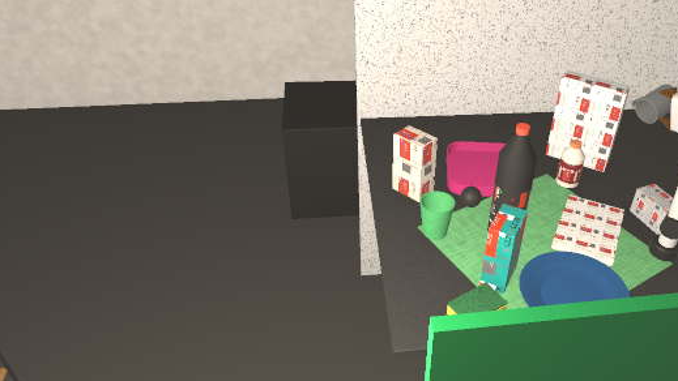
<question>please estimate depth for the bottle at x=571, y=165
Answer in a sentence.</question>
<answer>The range from the camera to the bottle at x=571, y=165 is 1.49 m.</answer>
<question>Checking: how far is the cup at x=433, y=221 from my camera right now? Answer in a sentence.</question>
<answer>Seen from the camera, the cup at x=433, y=221 lies at a depth of 1.35 m.</answer>
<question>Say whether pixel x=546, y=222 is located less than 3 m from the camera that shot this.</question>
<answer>yes</answer>
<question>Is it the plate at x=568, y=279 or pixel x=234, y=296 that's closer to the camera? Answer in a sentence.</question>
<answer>In the depth comparison of the plate at x=568, y=279 and pixel x=234, y=296, the closer one is the plate at x=568, y=279.</answer>
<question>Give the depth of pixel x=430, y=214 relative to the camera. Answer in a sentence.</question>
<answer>The depth at pixel x=430, y=214 is 1.34 m.</answer>
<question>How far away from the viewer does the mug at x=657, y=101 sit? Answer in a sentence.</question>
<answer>The depth of the mug at x=657, y=101 is 1.38 m.</answer>
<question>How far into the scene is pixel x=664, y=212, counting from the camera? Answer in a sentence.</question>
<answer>From where the picture was taken, pixel x=664, y=212 is about 1.33 m away.</answer>
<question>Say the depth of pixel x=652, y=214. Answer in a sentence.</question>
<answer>The distance between the lens and pixel x=652, y=214 is 1.37 m.</answer>
